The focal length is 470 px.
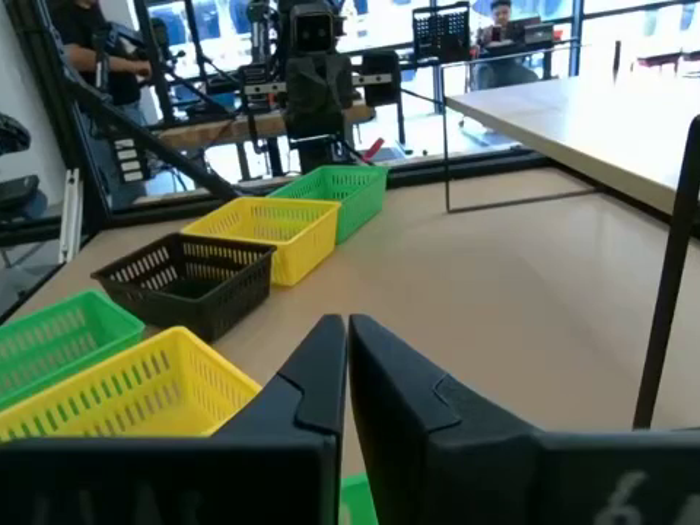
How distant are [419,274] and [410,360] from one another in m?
0.41

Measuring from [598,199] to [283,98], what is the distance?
404 millimetres

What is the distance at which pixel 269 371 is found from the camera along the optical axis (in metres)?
0.37

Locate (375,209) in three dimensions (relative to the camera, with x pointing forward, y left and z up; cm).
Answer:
(63.7, -3.2, 7.0)

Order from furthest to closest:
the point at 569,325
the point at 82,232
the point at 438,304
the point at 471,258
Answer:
1. the point at 82,232
2. the point at 471,258
3. the point at 438,304
4. the point at 569,325

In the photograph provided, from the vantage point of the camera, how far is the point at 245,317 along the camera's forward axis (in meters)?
0.45

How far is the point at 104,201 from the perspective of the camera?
0.71 m

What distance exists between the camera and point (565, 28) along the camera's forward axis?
320.5cm

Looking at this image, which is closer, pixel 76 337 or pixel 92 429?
pixel 92 429

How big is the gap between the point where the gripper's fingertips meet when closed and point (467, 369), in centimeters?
26.4

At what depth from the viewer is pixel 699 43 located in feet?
10.24

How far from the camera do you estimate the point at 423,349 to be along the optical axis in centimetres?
38.1

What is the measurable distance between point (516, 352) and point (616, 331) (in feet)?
0.26

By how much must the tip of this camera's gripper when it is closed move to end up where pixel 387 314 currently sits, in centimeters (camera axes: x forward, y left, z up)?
(32.0, -3.1, -2.7)

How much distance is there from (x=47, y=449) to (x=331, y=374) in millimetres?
47

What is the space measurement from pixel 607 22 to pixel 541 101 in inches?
131.84

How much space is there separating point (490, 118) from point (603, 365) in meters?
0.23

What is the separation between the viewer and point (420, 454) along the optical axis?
63 millimetres

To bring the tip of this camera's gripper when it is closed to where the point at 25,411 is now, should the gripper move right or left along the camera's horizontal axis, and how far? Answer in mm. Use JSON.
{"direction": "left", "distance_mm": 206}

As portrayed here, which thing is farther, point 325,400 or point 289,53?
point 289,53

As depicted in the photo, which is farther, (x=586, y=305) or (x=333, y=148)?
(x=333, y=148)

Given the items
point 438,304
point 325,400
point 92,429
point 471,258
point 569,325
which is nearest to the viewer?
point 325,400

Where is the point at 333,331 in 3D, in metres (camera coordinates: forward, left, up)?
(0.095, 0.003, -0.014)

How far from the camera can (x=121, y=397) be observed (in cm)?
32.7

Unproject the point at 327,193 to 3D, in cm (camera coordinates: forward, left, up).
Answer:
(65.0, 3.2, 9.4)

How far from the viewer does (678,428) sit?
29.1 centimetres

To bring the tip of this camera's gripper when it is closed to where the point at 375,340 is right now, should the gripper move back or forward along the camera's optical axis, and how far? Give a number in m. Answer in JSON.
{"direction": "back", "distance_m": 0.018}
